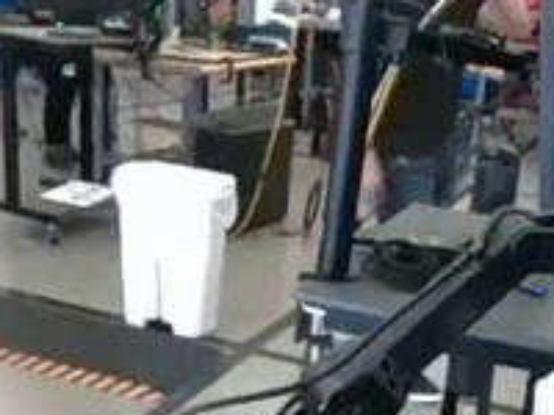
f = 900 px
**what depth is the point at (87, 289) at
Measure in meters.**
Approximately 3.949 meters

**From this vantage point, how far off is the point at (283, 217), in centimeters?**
Approximately 498.1 centimeters

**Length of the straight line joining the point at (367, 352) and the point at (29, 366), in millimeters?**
Approximately 2720 millimeters

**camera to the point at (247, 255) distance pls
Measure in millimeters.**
Approximately 4483 millimeters

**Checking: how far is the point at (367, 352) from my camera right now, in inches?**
Approximately 27.0 inches

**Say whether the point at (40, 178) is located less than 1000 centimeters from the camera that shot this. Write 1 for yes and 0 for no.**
1

